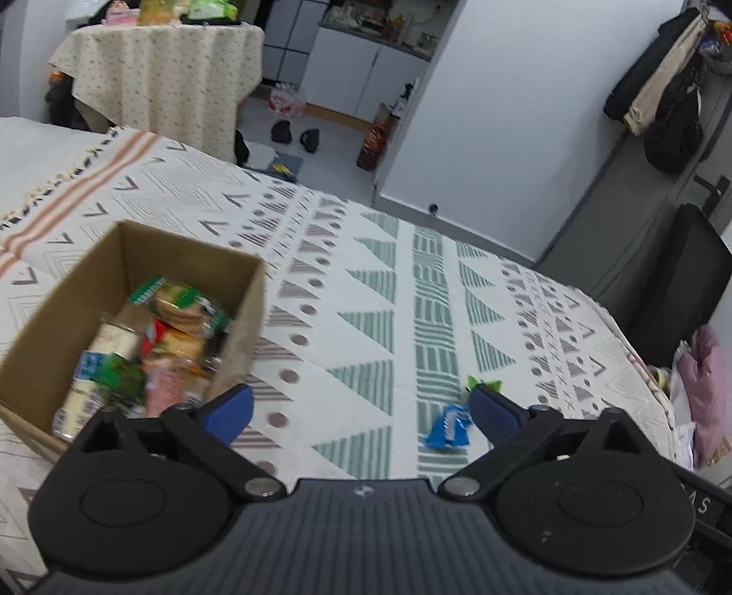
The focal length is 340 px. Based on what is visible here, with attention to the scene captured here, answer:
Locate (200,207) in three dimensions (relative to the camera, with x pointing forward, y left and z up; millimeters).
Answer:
(466, 250, 150)

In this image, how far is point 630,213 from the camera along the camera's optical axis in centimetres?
104.2

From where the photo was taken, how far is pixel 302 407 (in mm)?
295

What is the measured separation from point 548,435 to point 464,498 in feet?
0.111

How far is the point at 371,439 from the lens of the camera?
29.7 cm

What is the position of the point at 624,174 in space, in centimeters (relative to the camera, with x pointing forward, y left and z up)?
(109.5, -116.7, 58.0)

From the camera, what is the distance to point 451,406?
0.337m

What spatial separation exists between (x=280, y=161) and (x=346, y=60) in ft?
3.915

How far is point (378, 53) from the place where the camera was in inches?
78.51

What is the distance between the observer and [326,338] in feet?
1.192

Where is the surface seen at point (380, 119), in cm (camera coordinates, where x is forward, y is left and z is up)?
(189.9, -11.4, 115.8)

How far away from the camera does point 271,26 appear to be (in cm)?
222.2

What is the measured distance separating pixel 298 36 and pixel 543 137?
2392 millimetres

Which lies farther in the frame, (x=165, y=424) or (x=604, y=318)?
(x=604, y=318)

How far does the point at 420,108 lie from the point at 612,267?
1038 mm

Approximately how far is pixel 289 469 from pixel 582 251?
157.6 cm

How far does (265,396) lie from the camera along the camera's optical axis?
288 mm

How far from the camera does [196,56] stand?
1.760 feet

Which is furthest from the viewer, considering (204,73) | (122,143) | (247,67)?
(247,67)

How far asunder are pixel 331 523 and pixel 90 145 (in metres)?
0.738

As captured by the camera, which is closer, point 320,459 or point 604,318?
point 320,459

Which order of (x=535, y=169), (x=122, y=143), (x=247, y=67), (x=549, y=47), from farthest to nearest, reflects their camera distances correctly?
1. (x=535, y=169)
2. (x=549, y=47)
3. (x=247, y=67)
4. (x=122, y=143)

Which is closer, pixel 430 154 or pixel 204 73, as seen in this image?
pixel 204 73
